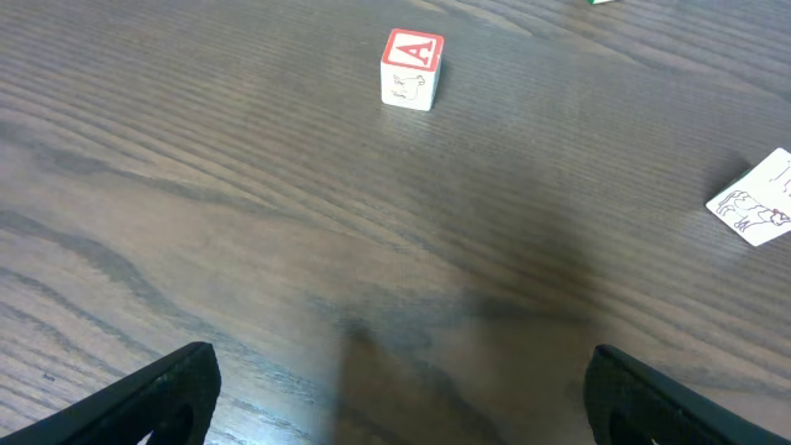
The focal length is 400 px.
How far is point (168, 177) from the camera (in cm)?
21.6
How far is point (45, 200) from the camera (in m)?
0.208
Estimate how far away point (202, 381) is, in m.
0.089
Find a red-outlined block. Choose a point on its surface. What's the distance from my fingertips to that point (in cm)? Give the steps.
Where the fingertips would meet: pixel (394, 365), depth: about 9.5 cm
Red-outlined block: pixel (413, 51), depth: about 22.0 cm
Forward = object depth - fingertip depth = 22.0 - 9.5 = 12.5 cm
Right of the fingertips: about 0.9 cm
Down from the fingertips: about -12.8 cm
Distance = sqrt(forward^2 + right^2 + down^2) = sqrt(12.5^2 + 0.9^2 + (-12.8)^2) = 17.9 cm
